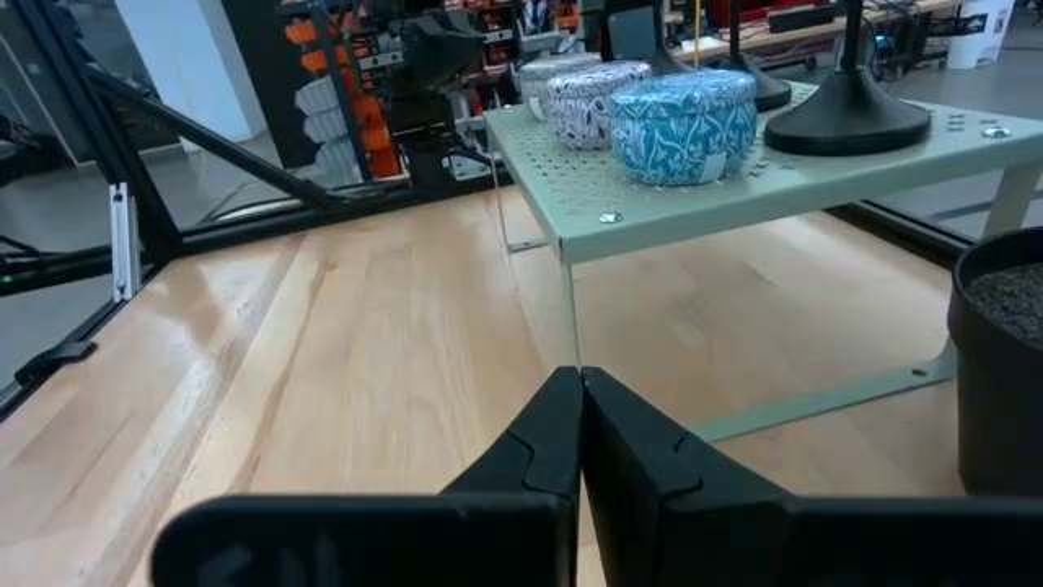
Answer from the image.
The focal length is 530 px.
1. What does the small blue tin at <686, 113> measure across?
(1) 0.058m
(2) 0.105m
(1)
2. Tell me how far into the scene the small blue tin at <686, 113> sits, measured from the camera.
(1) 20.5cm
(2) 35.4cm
(1)
